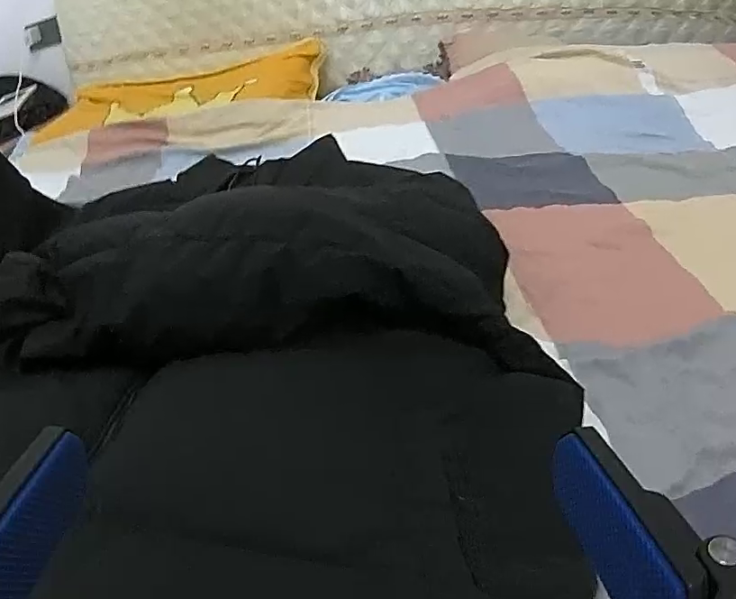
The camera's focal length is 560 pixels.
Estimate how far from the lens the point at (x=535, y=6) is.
I'd say 104.8 centimeters.
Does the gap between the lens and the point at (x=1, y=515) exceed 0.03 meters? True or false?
true
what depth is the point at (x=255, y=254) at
35.9 centimeters from the camera.
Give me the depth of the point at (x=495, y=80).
Depth: 88.3 centimeters.
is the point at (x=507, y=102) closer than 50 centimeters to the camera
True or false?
false
